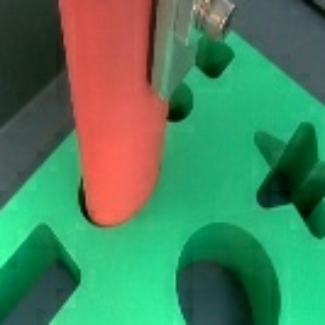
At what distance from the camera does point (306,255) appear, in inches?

8.5 in

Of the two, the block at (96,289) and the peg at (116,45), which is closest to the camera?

the peg

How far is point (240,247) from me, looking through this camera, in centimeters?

23.1 cm

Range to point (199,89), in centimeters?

24.9 cm

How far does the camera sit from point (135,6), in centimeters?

10.5 cm

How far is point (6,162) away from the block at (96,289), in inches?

4.7 in

